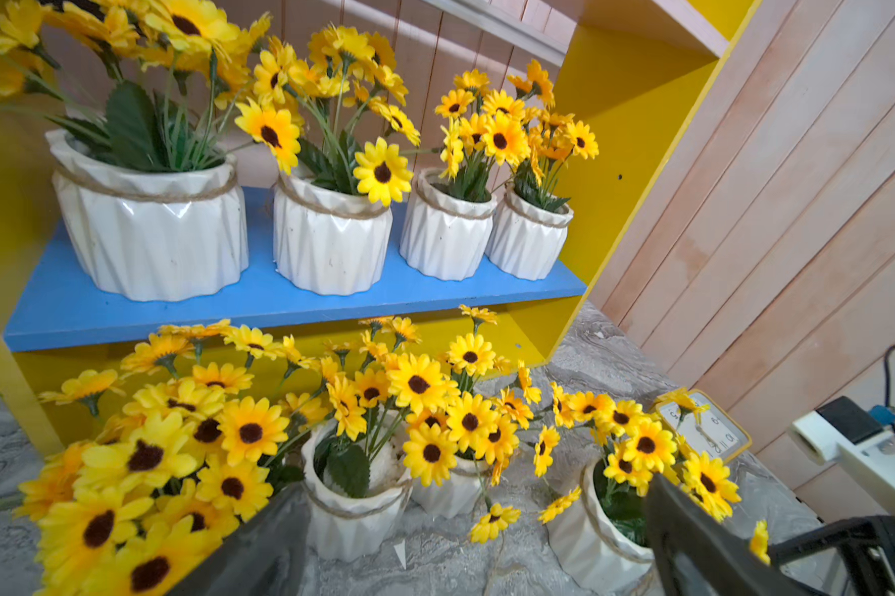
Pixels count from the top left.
If the jaws kept going straight ahead, would they pass within 5 centimetres of the sunflower pot near (446,235)? Yes or no?
Answer:
yes
What's the horizontal offset of the blue board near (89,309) from the tool tip in this view? No need to be exact.
Answer:
23 centimetres left
How far must I push the gripper forward so the fingertips line up with the sunflower pot near (446,235)? No need to be exact.
Answer:
25 centimetres
how far till the fingertips are even with the blue board
No need to be exact.
Answer:
12 centimetres
